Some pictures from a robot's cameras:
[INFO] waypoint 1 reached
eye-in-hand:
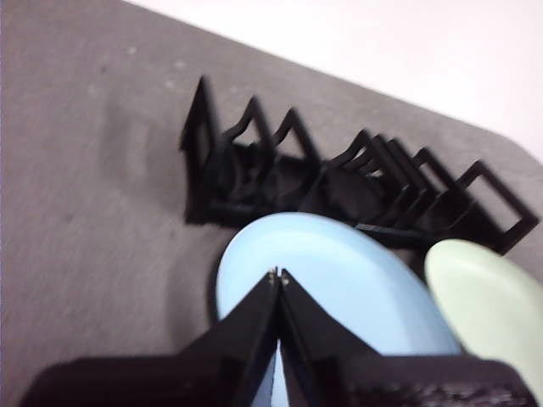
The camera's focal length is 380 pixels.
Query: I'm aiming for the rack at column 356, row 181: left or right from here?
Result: right
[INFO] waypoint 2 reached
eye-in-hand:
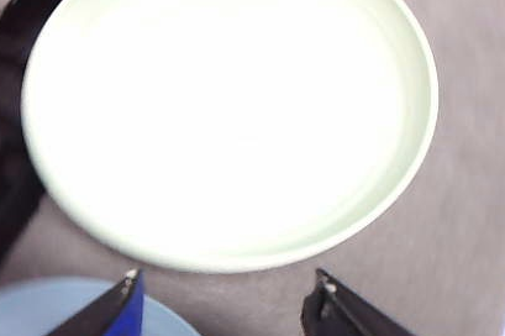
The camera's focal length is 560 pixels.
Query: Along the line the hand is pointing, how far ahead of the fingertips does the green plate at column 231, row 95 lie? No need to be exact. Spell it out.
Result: nineteen centimetres
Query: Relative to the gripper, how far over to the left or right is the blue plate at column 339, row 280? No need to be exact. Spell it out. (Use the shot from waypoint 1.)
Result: right six centimetres
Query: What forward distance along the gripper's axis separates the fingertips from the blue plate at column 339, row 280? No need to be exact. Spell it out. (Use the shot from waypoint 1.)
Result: eighteen centimetres
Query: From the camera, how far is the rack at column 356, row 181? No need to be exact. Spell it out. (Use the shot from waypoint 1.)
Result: forty-four centimetres
